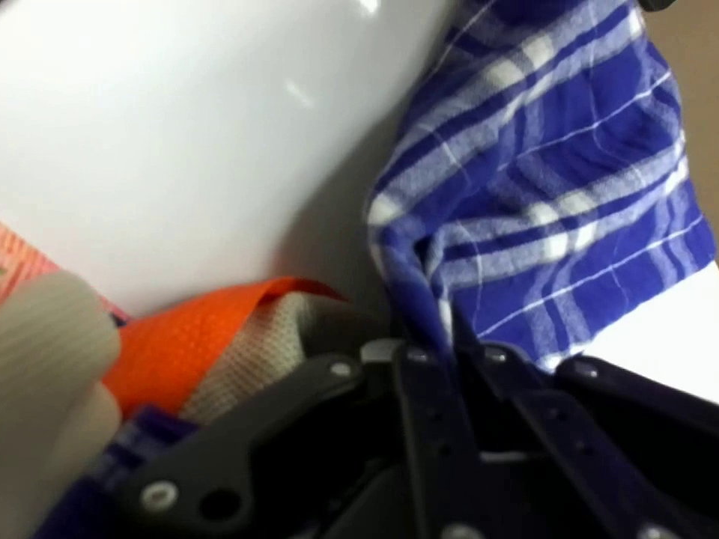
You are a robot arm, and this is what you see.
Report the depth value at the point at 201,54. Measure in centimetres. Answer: 17.4 centimetres
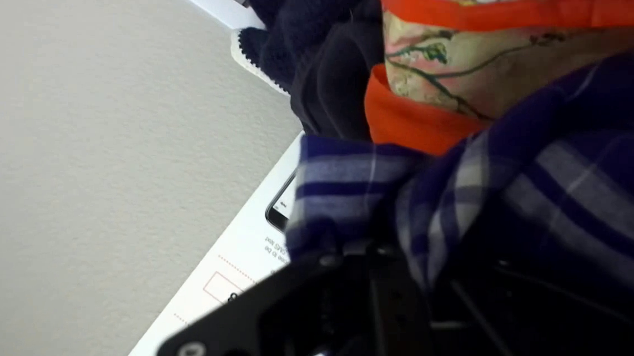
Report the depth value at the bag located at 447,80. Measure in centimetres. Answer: 14.7 centimetres
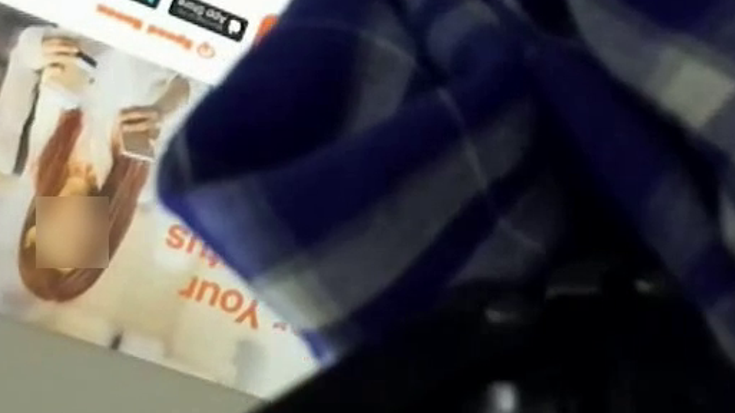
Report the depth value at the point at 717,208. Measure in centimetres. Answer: 11.9 centimetres
